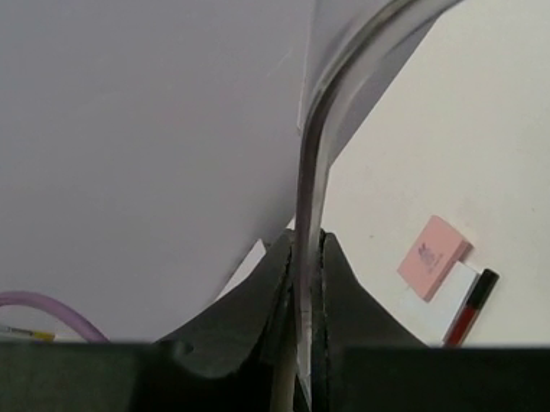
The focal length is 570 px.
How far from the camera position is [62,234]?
0.797m

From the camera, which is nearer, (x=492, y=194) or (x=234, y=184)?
(x=492, y=194)

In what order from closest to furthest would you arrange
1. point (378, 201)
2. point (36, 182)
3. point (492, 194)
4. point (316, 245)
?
point (316, 245) < point (492, 194) < point (378, 201) < point (36, 182)

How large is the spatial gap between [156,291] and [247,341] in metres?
0.854

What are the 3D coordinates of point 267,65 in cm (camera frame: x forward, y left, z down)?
(72.6, 0.9, -18.0)

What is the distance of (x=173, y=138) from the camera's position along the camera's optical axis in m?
0.755

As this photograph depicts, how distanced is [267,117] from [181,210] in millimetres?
184

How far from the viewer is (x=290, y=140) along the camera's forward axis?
80.3cm

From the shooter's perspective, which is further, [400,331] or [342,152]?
[342,152]

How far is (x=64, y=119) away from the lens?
69.8 cm

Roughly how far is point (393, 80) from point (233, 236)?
338 millimetres

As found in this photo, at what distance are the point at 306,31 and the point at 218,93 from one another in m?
0.138

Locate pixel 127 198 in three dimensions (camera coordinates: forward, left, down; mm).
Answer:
(792, 198, -11)

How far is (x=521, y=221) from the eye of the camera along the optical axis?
0.509 metres

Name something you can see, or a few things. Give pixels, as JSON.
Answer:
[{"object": "clear lid", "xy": [351, 55]}]

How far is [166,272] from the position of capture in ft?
2.913

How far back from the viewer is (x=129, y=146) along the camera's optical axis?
2.447 ft

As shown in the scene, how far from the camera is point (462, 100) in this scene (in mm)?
619
